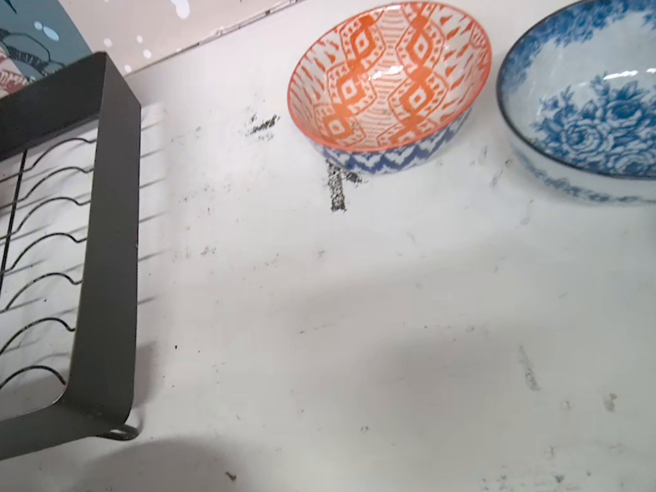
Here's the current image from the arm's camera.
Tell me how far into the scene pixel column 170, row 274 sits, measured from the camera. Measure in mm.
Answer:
It's about 301 mm away.
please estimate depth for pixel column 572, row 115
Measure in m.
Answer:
The depth is 0.280 m.
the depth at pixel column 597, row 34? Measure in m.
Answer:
0.269 m.
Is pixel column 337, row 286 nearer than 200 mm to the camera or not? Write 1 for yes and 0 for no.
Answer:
0
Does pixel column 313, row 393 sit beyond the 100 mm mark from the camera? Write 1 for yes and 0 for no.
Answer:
1
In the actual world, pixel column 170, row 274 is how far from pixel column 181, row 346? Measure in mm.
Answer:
approx 56 mm
